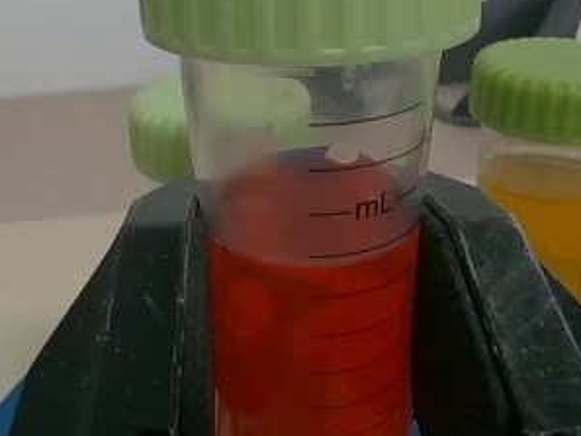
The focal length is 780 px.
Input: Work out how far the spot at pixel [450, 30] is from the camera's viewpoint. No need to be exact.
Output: The camera is 7 centimeters from the spot at pixel [450, 30].
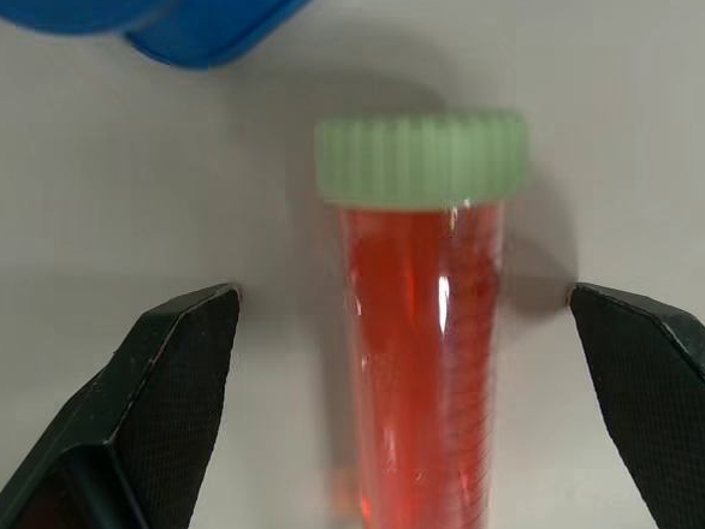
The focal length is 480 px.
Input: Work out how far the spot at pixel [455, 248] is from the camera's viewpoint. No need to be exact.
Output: The camera is 8 centimeters from the spot at pixel [455, 248].
